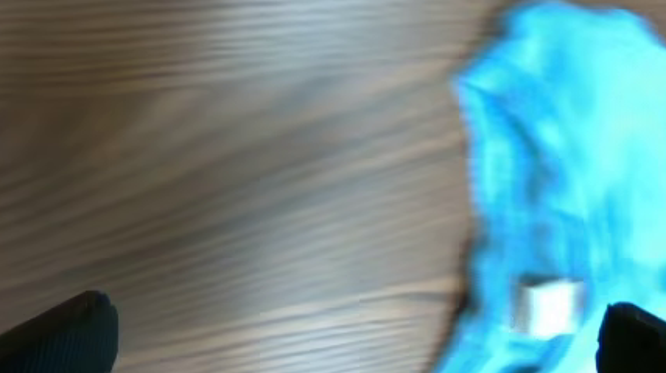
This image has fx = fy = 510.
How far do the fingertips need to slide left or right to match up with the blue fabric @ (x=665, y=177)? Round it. Right by 0.18 m
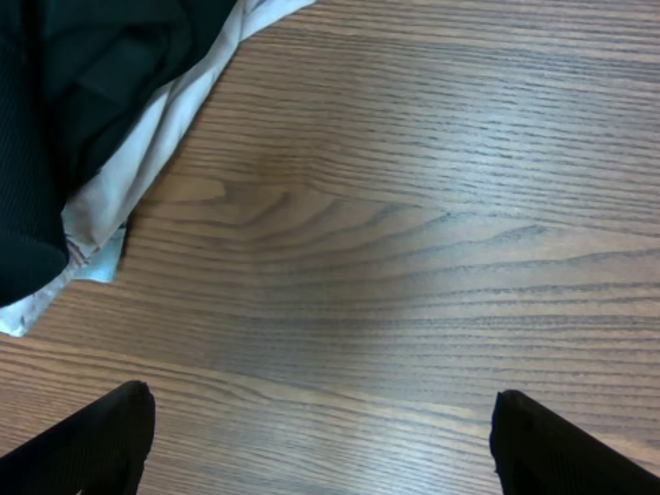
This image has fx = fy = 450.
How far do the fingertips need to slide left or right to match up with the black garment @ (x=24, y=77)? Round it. Left by 0.10 m
